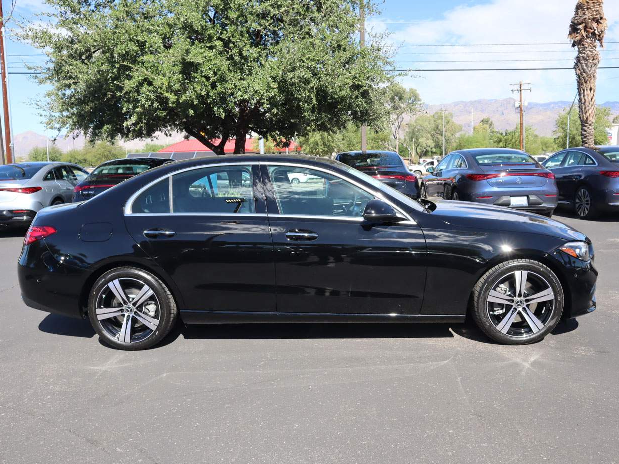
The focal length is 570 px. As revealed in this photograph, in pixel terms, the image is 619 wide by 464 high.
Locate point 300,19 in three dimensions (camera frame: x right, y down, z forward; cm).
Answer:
(-26, -601, 1609)

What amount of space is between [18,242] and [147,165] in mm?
2981

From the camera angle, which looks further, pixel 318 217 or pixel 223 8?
pixel 223 8

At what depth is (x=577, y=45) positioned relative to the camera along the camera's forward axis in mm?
24286

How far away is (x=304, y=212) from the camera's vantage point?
4.52 metres

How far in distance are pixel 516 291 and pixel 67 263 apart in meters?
3.58

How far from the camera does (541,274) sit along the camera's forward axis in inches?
175

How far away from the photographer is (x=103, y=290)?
4.57 meters

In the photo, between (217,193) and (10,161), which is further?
(10,161)

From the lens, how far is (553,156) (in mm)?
13268

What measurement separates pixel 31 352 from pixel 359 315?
2690mm

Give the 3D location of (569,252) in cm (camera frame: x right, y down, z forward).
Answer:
(205, 16, 450)

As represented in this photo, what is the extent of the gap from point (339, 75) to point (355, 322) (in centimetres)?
1204

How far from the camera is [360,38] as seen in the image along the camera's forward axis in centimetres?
1764

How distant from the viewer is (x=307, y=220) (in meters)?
4.46

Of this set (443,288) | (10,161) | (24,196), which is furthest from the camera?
(10,161)

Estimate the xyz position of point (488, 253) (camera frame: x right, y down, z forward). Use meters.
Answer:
(1.39, 0.17, 4.40)

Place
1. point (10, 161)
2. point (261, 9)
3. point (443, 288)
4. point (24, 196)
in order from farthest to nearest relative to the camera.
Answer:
1. point (10, 161)
2. point (261, 9)
3. point (24, 196)
4. point (443, 288)

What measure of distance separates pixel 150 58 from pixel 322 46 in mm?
4473

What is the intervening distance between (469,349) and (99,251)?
3.05m

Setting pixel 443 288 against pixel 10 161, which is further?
pixel 10 161

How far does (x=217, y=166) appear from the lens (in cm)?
468

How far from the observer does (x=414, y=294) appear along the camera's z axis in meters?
4.46
